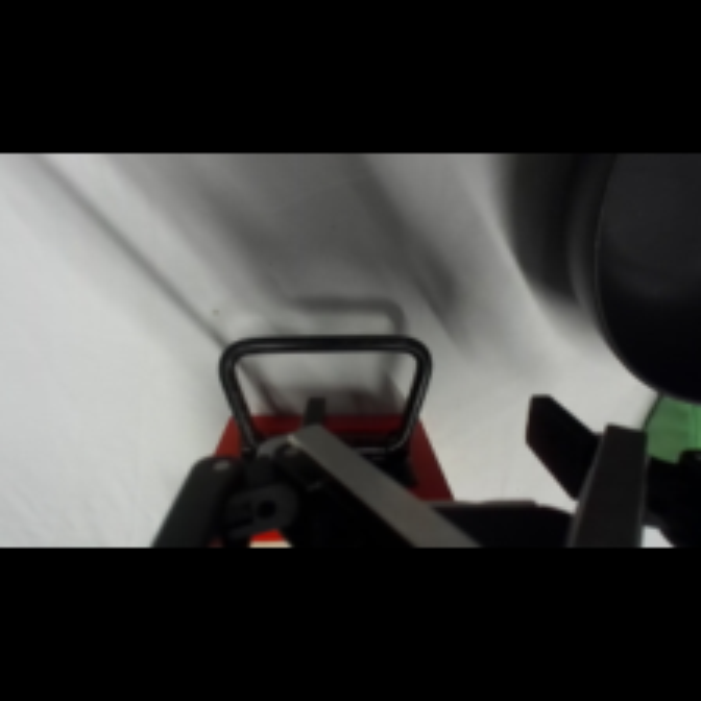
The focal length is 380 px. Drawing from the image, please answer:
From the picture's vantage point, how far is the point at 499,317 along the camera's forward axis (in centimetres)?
21.2

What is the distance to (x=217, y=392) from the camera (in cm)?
22.5

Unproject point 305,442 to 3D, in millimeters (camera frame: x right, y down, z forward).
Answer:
(-13, 24, 104)

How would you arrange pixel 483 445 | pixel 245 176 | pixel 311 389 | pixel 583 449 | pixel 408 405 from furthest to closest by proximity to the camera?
pixel 483 445
pixel 311 389
pixel 408 405
pixel 245 176
pixel 583 449

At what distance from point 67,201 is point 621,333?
0.863ft

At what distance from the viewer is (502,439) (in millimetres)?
254

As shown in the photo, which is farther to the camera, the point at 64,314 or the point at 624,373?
the point at 624,373

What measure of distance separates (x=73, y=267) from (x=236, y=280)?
0.079 metres

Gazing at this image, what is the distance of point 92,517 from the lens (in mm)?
266

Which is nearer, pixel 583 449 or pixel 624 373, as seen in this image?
pixel 583 449

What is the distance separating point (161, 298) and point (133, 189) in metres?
0.052

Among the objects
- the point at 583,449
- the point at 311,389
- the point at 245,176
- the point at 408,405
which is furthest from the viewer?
the point at 311,389

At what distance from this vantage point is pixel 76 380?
8.51 inches

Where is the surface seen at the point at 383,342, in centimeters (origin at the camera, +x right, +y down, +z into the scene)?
(1.5, -0.6, 18.3)

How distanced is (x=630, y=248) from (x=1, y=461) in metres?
0.387

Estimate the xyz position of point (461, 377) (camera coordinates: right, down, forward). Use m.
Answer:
(0.066, 0.013, 0.229)

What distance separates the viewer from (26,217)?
0.176 metres

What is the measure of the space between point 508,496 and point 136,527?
272 millimetres

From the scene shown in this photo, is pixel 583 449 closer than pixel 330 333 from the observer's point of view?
Yes

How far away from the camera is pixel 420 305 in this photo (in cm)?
20.6

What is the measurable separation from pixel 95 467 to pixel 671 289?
1.168ft

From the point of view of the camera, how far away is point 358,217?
0.184 metres

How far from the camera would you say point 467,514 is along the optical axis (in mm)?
84
